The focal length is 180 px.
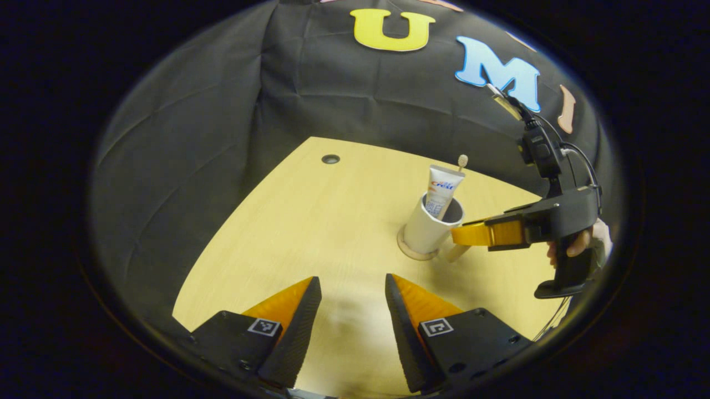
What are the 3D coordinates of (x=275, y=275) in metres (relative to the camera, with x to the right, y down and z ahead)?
(-0.128, 0.135, 0.239)

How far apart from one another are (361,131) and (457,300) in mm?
761

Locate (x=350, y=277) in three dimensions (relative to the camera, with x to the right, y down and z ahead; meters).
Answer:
(-0.007, 0.135, 0.254)

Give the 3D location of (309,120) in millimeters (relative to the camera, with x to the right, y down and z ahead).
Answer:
(-216, -437, 730)

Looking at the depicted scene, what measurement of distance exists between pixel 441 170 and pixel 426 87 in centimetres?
58.9

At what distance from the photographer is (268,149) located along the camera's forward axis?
890 millimetres

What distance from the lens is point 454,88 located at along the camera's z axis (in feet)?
1.557

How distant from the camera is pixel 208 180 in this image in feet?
1.829

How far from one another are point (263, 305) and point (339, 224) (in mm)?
251

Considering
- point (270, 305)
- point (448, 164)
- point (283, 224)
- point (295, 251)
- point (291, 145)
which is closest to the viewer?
point (270, 305)

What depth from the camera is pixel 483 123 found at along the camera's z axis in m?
0.520

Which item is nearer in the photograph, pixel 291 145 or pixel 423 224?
pixel 423 224

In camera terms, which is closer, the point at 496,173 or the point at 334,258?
the point at 334,258

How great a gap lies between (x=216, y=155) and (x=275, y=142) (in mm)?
365

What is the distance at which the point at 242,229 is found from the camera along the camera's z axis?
29.5 cm

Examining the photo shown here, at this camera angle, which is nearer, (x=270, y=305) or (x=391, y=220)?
(x=270, y=305)

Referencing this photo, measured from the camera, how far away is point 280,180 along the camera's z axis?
424 mm

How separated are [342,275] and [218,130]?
76.7cm

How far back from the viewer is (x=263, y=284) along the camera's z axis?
0.222 meters

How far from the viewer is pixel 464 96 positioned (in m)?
0.479

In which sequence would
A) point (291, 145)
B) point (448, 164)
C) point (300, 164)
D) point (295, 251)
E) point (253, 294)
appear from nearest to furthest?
point (253, 294), point (295, 251), point (300, 164), point (448, 164), point (291, 145)

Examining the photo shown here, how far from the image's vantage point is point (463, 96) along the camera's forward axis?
48.0 centimetres

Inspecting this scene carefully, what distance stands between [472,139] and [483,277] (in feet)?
2.079
